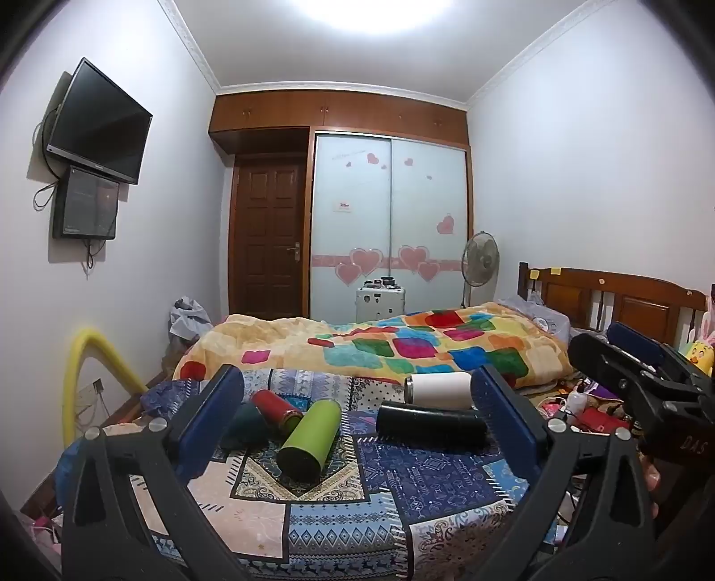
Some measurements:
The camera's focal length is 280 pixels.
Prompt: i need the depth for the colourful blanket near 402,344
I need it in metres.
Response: About 1.011 metres.

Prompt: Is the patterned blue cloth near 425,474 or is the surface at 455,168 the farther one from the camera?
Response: The surface at 455,168.

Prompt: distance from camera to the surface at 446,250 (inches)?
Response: About 95.3 inches.

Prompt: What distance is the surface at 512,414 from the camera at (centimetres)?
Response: About 7.6 centimetres.

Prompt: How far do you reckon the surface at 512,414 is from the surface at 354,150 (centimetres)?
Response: About 252.0 centimetres.

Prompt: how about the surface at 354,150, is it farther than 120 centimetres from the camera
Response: Yes.

